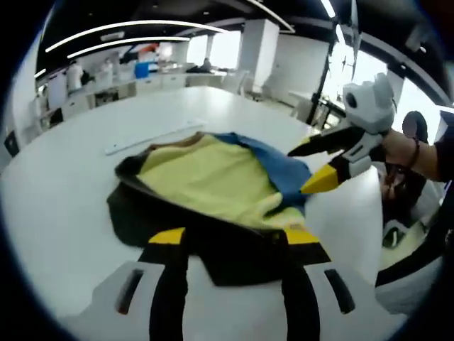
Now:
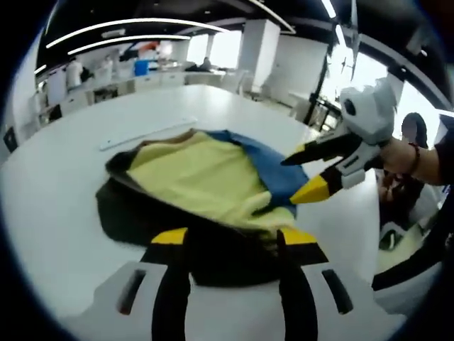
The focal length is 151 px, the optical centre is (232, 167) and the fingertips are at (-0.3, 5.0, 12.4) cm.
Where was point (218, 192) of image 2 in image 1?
[229, 195]
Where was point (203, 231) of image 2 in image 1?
[216, 232]
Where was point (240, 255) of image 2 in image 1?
[252, 255]
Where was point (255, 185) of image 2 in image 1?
[266, 187]
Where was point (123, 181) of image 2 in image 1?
[134, 185]
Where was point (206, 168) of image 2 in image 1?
[214, 171]
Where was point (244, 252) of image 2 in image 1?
[257, 252]
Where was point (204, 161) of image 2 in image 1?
[212, 164]
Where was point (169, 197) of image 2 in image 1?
[182, 200]
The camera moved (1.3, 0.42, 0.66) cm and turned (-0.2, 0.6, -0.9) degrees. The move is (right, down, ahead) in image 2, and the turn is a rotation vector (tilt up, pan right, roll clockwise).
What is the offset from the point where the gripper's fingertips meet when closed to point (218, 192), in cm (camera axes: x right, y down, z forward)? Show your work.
Same point in image 1: (229, 195)
Lens distortion: small
With the camera's turn undone = (229, 195) rotated by (0.2, -0.6, 0.9) degrees = (227, 194)
Parallax in x = 227 - 218 = 9 px, too small to triangulate
Depth by eye: about 22.1 cm
Right of the camera = (x - centre x) * depth / focal length = (218 - 232) * 22.1 / 151 = -2.0 cm
Down from the camera = (y - centre y) * depth / focal length = (192 - 167) * 22.1 / 151 = 3.7 cm
From the fingertips = (right, down, depth) - fingertips = (-2.0, 3.7, 22.1) - (-0.3, 5.0, 12.4) = (-1.7, -1.3, 9.7) cm
Between the fingers? no
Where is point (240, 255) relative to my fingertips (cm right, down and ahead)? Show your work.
Same point in image 1: (252, 255)
Lens distortion: too large to triangulate
Depth by eye: about 15.1 cm
Right of the camera: about 0.9 cm
Down from the camera: about 9.9 cm
From the fingertips = (right, down, depth) - fingertips = (0.9, 9.9, 15.1) - (-0.3, 5.0, 12.4) = (1.2, 4.9, 2.7) cm
Between the fingers? no
